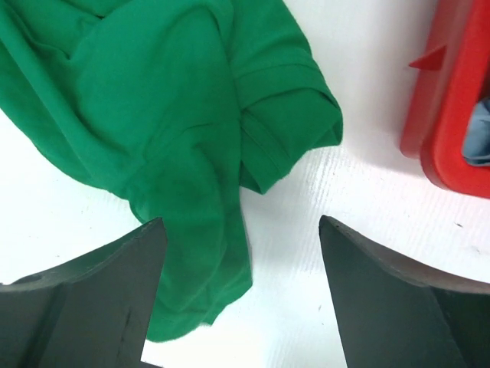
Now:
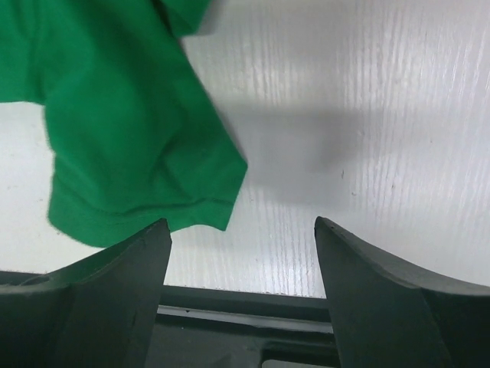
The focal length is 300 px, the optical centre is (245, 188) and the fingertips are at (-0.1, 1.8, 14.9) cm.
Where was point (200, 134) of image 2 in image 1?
[233, 258]
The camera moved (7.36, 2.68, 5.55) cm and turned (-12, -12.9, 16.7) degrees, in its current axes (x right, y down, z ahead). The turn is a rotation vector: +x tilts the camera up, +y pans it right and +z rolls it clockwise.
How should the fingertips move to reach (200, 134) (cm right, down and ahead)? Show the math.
Same point in image 1: (233, 258)
Lens distortion: small
With the camera's turn undone = (233, 258) rotated by (12, 12.9, -16.7) degrees = (312, 186)
Disparity in x = 312 − 200 = 112 px
Pixels from centre = 312 − 245 = 67 px
Depth = (focal length × move right − pixels from centre × move ahead) ÷ disparity = (300 × 7.36 − 67 × 5.55) ÷ 112 = (2208 − 371.85) ÷ 112 = 1836.15 ÷ 112 = 16.4 cm
Right of the camera = (x − centre x) × depth ÷ focal length = (200 − 245) × 16.4 ÷ 300 = -2.5 cm
Down from the camera = (y − centre y) × depth ÷ focal length = (134 − 188) × 16.4 ÷ 300 = -3.0 cm
From the fingertips = (right, down, depth) − fingertips = (-2.5, -3.0, 16.4) − (-0.1, 1.8, 14.9) = (-2.4, -4.8, 1.5) cm
Between the fingers? no
